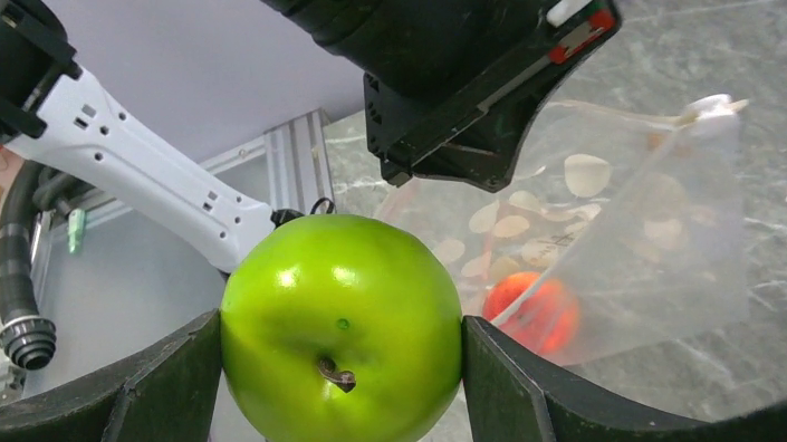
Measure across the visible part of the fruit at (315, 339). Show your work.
Actual size ≈ 6.7 cm
Opposite edges: (222, 339), (460, 339)
Size in the image = 460 - 222 = 238 px
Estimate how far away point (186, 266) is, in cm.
66.9
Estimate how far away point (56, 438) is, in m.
0.066
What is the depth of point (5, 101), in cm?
28.7
